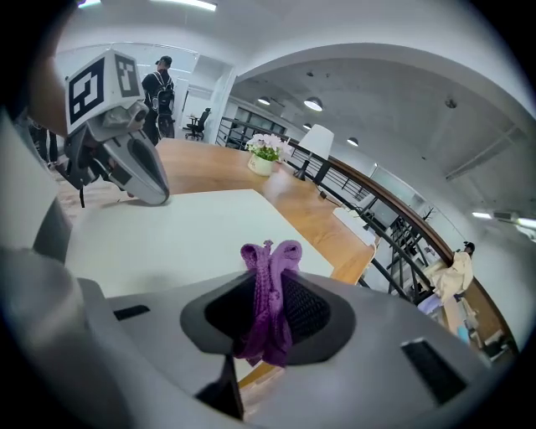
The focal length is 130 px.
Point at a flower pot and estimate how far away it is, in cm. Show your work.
Pixel: (260, 166)
Edges: (248, 161), (271, 170)
Apparent span = sqrt((271 - 248)**2 + (170 - 161)**2) = 25 px
Actual span ~ 11.8 cm
Depth = focal length * actual span / apparent span = 130 * 11.8 / 25 = 61.4 cm
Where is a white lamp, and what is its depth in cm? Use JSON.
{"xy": [316, 141], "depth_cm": 69.7}
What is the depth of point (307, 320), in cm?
6.8
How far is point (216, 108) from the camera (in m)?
2.90
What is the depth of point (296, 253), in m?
0.11
